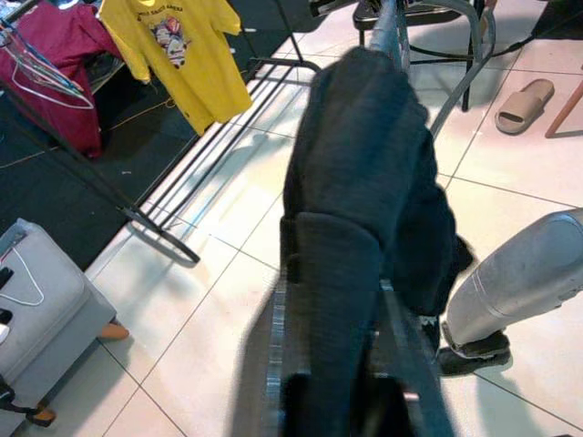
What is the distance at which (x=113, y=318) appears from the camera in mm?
1148

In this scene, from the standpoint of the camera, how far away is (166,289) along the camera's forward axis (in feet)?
4.23

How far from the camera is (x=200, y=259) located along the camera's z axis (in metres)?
1.32

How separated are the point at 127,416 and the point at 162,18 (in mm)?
1196

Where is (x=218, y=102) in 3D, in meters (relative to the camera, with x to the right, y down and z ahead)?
(-0.295, -0.445, 1.418)

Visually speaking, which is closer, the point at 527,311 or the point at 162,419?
the point at 527,311

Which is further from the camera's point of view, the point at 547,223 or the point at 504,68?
the point at 504,68

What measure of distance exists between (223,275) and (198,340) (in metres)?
0.23

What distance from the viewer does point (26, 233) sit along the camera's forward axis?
3.864ft

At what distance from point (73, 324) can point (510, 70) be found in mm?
1685

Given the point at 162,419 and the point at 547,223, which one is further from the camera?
the point at 162,419

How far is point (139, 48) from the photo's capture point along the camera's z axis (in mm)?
1227

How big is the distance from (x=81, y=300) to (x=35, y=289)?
0.13 metres

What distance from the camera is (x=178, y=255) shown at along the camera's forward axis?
1.36 meters

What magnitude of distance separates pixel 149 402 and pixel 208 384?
189 mm

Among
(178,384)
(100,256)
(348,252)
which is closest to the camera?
(348,252)

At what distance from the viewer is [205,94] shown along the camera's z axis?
1379 mm

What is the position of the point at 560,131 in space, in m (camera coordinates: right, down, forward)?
(0.848, -0.277, 1.170)

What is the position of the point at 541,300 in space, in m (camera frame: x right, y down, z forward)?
(0.281, 0.094, 0.419)

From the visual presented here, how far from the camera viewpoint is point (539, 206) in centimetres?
106.1

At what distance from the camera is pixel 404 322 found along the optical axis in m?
0.07

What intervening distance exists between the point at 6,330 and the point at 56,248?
0.881 ft

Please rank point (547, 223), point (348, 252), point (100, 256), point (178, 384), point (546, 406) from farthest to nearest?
point (100, 256) → point (178, 384) → point (546, 406) → point (547, 223) → point (348, 252)
